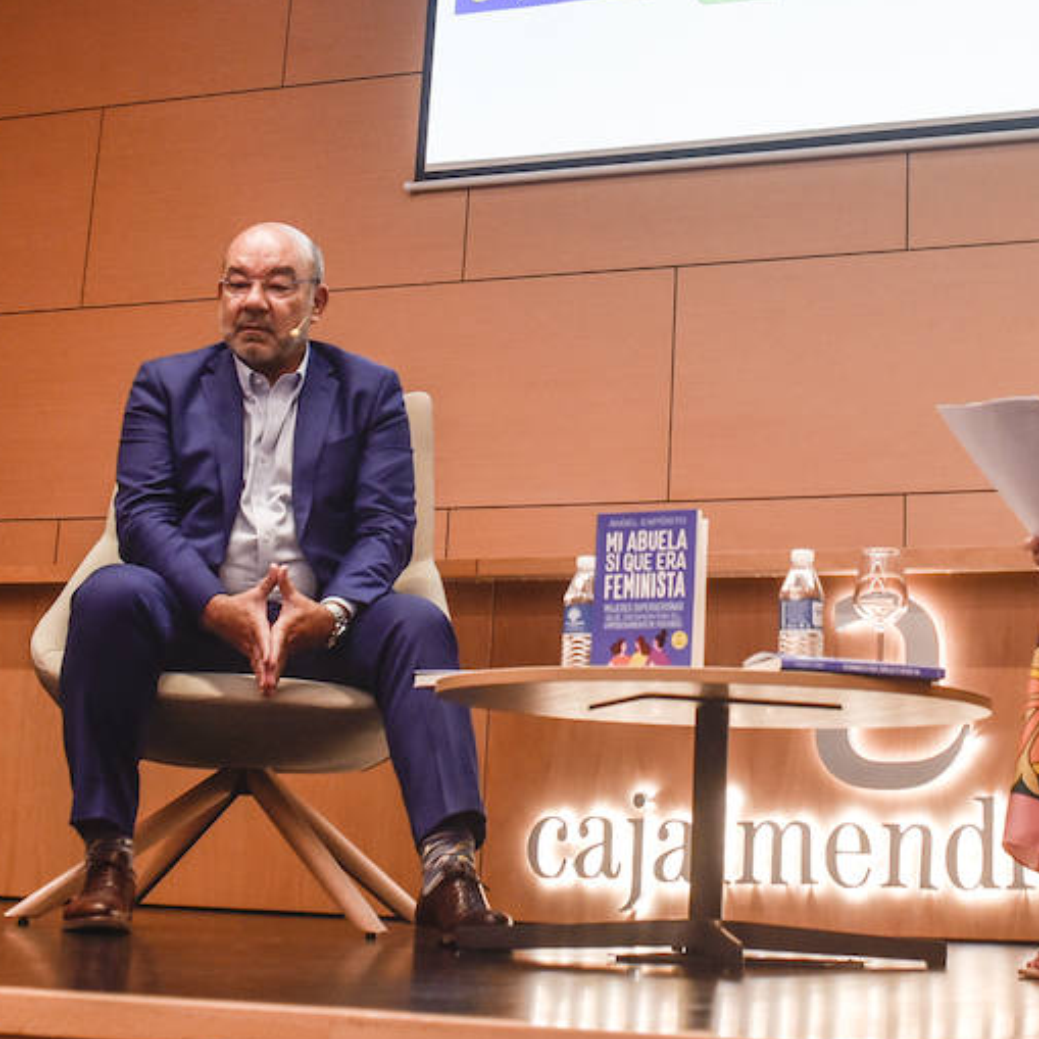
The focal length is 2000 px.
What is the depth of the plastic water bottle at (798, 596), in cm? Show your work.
Opposite edges: (801, 548), (801, 657)
True size ~ 15.1 cm
Size in pixels = 657 - 548 = 109 px
Distance = focal length * true size / size in pixels = 2000 * 15.1 / 109 = 277.1 cm
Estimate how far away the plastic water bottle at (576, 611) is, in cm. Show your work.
Opposite edges: (581, 554), (577, 667)
True size ~ 14.9 cm
Size in pixels = sqrt((581 - 577)**2 + (667 - 554)**2) = 113 px
Distance = focal length * true size / size in pixels = 2000 * 14.9 / 113 = 263.7 cm
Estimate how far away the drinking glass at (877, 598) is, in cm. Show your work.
Opposite edges: (877, 546), (871, 659)
True size ~ 16.4 cm
Size in pixels = sqrt((877 - 871)**2 + (659 - 546)**2) = 113 px
Distance = focal length * true size / size in pixels = 2000 * 16.4 / 113 = 290.3 cm
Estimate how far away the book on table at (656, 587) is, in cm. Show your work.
Opposite edges: (649, 510), (649, 666)
True size ~ 19.8 cm
Size in pixels = 666 - 510 = 156 px
Distance = focal length * true size / size in pixels = 2000 * 19.8 / 156 = 253.8 cm
